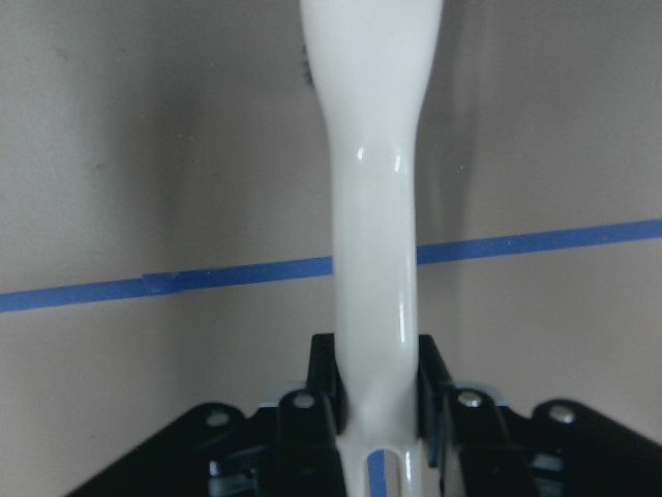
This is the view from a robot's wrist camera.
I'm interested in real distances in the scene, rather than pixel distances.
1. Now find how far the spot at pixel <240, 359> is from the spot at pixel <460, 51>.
17.7 centimeters
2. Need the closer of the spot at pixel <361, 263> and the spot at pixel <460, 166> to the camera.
It's the spot at pixel <361, 263>.
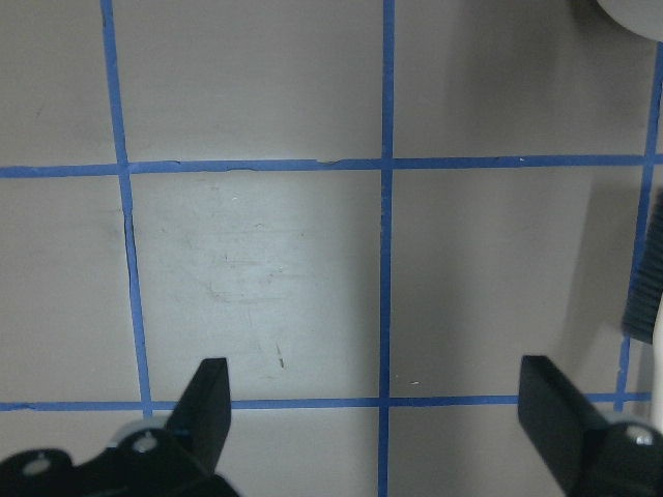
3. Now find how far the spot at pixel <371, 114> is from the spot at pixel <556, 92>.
16.5 centimeters
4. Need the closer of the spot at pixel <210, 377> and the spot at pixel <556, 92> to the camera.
It's the spot at pixel <210, 377>.
